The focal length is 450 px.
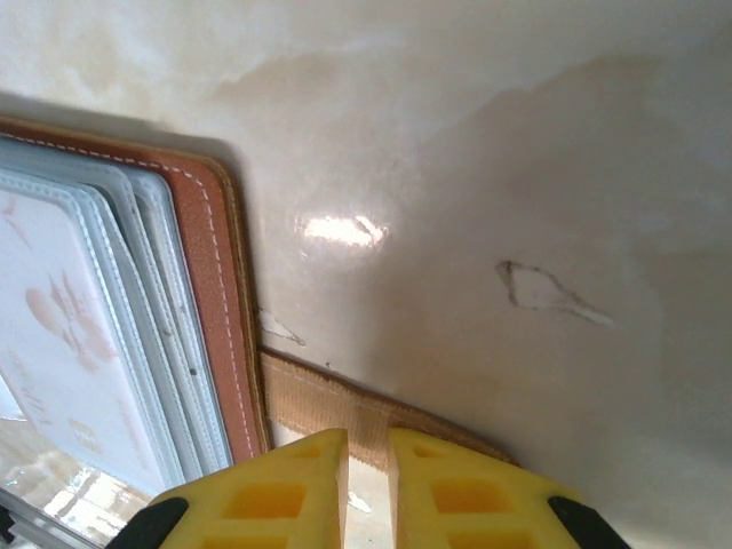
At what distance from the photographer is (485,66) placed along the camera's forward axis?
0.052 meters

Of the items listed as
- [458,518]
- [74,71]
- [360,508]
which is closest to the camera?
[458,518]

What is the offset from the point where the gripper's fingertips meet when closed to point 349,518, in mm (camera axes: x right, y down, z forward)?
(-5, 29, 26)

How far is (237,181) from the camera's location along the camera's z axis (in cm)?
7.6

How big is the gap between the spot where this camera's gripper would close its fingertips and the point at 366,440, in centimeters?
0.2

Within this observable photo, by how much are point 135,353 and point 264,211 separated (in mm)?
41

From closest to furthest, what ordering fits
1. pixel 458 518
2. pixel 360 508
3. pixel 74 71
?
pixel 458 518 → pixel 74 71 → pixel 360 508

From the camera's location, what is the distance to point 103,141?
0.079 meters

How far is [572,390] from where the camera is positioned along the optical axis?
70 millimetres

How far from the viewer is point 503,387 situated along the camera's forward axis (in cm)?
7.5

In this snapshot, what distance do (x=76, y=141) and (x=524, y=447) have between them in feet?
0.321

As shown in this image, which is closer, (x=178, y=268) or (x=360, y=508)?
(x=178, y=268)

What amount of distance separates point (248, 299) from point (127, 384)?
0.119ft

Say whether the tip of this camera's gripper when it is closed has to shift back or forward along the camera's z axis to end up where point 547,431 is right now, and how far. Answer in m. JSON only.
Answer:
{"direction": "back", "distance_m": 0.017}

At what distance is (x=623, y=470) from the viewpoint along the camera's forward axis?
0.074 meters

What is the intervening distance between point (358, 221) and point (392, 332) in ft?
0.069

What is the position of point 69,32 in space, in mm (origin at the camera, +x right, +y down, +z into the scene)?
(-50, -42, 75)

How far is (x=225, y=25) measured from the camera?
63 millimetres

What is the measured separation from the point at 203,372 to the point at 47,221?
0.039 meters

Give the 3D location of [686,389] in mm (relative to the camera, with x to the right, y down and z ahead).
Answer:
(45, 15, 62)

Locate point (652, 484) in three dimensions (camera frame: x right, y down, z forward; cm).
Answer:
(4.7, 3.4, 7.3)

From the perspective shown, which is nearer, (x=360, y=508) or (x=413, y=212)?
(x=413, y=212)

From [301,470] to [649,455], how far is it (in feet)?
0.181

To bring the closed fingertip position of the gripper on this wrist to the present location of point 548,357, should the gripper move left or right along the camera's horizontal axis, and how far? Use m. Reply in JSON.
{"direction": "right", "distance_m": 0.027}

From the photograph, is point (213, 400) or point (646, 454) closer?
point (646, 454)

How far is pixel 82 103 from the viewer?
8.2cm

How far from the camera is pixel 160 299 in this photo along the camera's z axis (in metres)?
0.084
